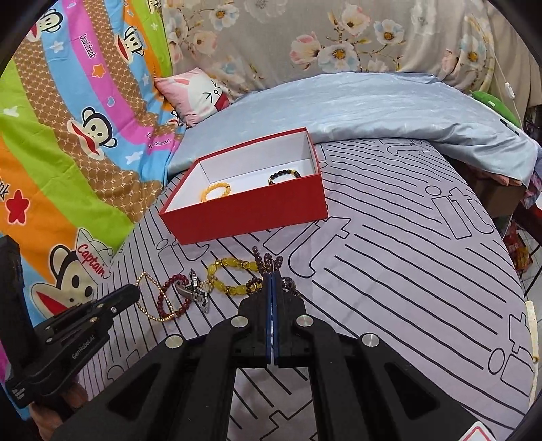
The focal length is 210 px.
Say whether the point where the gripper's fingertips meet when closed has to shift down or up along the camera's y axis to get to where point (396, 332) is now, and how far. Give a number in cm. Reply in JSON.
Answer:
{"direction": "down", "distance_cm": 5.2}

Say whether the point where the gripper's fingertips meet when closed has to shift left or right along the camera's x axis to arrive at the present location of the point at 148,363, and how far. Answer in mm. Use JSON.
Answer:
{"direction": "left", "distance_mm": 43}

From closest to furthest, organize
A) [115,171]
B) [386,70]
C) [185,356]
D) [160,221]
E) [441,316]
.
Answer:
1. [185,356]
2. [441,316]
3. [160,221]
4. [115,171]
5. [386,70]

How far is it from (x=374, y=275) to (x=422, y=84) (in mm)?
1094

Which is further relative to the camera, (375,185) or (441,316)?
(375,185)

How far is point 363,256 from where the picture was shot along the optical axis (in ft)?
0.676

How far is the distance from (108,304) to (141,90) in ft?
3.009

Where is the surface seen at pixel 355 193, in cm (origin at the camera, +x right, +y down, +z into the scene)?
(11.7, -4.9, 27.8)

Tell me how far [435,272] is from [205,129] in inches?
32.04

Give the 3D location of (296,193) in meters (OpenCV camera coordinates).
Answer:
(0.028, -0.040, 0.235)

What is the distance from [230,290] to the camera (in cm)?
22.3

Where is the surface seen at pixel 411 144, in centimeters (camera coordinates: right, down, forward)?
(28.8, -17.4, 33.9)

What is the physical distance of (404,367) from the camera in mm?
47

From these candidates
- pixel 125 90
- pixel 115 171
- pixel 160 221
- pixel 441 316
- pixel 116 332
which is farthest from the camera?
pixel 125 90

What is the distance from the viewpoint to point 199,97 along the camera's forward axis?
0.858 m

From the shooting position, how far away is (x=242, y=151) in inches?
15.22

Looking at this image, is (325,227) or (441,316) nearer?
(441,316)

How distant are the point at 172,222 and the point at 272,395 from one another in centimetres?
25.0

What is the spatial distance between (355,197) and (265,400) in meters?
0.262

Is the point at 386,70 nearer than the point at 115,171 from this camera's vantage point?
No

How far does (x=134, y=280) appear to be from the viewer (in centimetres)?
28.5

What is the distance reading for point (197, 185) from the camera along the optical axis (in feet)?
1.271

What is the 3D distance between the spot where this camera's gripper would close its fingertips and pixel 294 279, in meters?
0.090

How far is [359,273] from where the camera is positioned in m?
0.194

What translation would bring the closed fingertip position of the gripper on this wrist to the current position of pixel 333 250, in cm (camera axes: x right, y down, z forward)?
(6.6, -1.2, 9.5)

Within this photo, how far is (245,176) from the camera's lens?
408mm

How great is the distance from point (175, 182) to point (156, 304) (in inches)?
14.60
